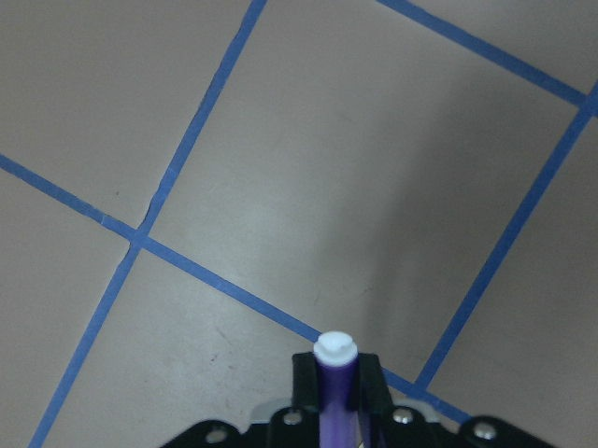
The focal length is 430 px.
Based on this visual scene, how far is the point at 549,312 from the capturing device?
0.315 meters

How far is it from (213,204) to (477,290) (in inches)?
8.10

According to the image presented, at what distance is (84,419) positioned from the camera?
1.146 ft

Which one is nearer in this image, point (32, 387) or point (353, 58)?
point (353, 58)

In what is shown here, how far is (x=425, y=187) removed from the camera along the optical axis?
31.4 centimetres

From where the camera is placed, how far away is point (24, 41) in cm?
32.6

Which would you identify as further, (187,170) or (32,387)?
(32,387)

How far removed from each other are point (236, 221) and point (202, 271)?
1.84 inches

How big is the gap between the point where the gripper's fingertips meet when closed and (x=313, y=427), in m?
0.052

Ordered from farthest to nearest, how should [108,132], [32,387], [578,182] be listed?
1. [32,387]
2. [108,132]
3. [578,182]

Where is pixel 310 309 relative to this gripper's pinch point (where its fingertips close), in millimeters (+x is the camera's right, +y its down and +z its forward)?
(-6, 6, 167)

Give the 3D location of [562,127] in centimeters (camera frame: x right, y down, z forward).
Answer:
(18.3, -6.9, 30.3)

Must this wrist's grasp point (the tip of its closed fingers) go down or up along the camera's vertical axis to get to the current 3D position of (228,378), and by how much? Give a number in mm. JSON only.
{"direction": "down", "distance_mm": 61}

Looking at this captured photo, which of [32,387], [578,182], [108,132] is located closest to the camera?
[578,182]

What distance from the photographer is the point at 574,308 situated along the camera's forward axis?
1.029 feet

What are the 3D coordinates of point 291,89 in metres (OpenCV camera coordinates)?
(-0.007, -0.099, 0.315)

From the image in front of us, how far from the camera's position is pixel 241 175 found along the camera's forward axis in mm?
323

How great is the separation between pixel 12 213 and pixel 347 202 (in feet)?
0.855

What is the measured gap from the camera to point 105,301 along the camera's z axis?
1.112 ft

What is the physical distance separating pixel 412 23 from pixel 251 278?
0.217 metres

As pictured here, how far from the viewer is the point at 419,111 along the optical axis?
309mm

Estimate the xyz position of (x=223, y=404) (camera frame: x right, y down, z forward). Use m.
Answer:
(-0.061, 0.140, 0.339)

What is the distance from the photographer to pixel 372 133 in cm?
31.3

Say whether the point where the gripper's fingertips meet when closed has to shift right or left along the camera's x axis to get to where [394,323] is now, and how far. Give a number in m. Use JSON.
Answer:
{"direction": "right", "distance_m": 0.057}

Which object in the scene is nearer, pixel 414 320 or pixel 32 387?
pixel 414 320

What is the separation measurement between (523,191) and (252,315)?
0.715ft

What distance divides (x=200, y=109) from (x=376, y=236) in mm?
160
